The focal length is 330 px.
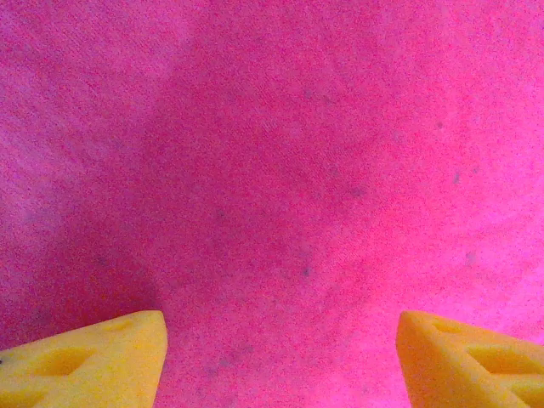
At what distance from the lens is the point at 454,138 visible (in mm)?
134

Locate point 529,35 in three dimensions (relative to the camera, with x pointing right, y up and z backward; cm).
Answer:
(10.6, 7.1, -13.8)

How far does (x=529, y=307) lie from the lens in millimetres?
192

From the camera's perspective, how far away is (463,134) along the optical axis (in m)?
0.136

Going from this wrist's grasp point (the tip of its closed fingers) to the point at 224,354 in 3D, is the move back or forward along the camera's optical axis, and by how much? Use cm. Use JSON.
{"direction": "forward", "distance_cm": 1.8}

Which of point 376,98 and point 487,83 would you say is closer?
point 376,98

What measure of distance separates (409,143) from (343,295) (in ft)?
0.205

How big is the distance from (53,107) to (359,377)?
5.75 inches

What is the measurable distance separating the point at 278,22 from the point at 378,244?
0.086 metres

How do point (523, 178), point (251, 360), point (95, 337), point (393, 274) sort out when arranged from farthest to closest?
point (523, 178)
point (393, 274)
point (251, 360)
point (95, 337)

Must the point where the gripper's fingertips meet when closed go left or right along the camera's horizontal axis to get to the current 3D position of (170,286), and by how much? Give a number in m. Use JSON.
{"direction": "left", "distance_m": 0.032}

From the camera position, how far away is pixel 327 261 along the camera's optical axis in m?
0.121

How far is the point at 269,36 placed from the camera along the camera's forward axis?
0.094m

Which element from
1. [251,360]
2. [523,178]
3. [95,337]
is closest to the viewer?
[95,337]

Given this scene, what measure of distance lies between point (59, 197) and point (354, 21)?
9.8cm

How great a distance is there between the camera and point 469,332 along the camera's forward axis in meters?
0.075

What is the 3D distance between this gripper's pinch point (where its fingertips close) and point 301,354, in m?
0.040

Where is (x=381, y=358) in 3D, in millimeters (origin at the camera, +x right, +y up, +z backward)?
(46, -67, -145)

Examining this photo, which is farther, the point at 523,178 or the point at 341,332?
the point at 523,178

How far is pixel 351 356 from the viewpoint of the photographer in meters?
0.137

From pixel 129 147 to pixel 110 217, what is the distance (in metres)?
0.019

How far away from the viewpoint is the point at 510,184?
0.157 metres

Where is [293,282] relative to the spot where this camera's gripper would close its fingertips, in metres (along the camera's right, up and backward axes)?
(0.005, 0.008, -0.024)

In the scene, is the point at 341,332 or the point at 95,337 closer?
the point at 95,337

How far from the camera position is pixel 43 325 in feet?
0.283

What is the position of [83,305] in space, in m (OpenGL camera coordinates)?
(-0.052, -0.027, -0.090)

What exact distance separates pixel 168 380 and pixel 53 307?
4.2 cm
